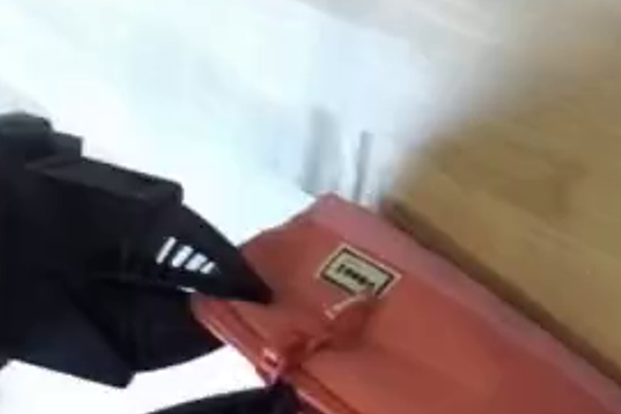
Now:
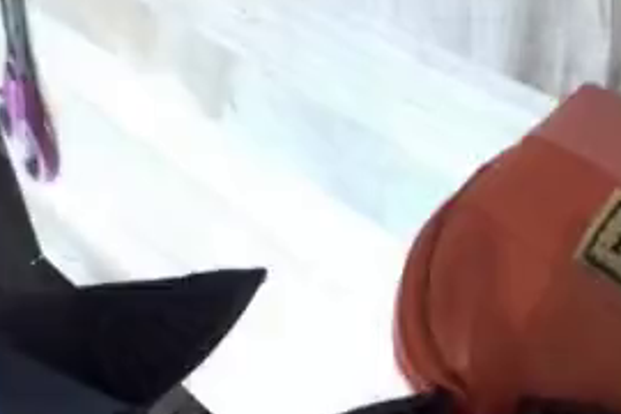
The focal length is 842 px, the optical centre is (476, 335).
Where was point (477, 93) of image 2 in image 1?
[279, 197]
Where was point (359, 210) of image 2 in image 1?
hidden
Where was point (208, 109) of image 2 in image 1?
hidden
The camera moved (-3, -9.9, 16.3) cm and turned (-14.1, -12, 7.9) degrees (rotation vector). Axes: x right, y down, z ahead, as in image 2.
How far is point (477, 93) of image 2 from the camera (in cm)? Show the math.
Same point in image 1: (279, 197)
Lens distortion: small
With the camera's turn undone = (279, 197) rotated by (14.1, 12, -7.9) degrees = (419, -3)
Parallax in y = -3 - 93 = -96 px
Pixels from centre = -3 - 335 = -338 px
Depth = (focal length × move down - pixels from centre × move ahead) / parallax = (842 × (-9.9) - (-338) × 16.3) / (-96) = (-8335.8 - (-5509.4)) / (-96) = -2826.4 / (-96) = 29.4 cm
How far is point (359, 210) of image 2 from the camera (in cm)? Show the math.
Same point in image 1: hidden, so can't triangulate
Estimated depth ≈ 37.4 cm
